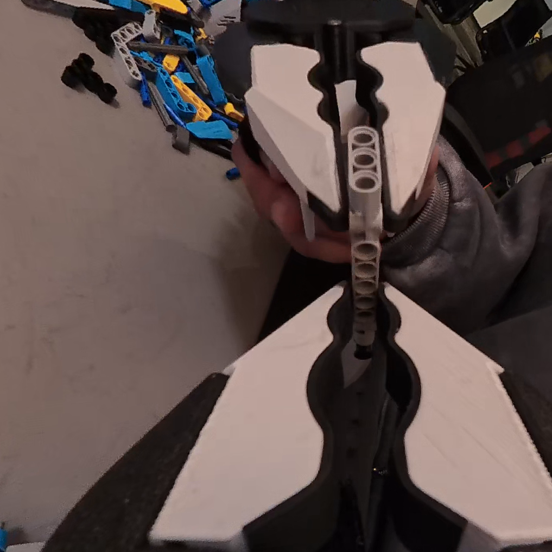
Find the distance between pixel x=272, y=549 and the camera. 63 millimetres
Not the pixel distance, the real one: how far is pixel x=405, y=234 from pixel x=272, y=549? 251 millimetres
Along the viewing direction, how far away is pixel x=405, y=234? 287 millimetres
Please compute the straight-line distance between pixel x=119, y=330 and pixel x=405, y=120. 166 millimetres
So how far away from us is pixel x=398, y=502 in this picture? 69 millimetres
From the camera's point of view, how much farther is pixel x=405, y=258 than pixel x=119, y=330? 71 millimetres
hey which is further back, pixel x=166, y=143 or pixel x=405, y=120 Pixel x=166, y=143
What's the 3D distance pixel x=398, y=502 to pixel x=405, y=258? 250 millimetres
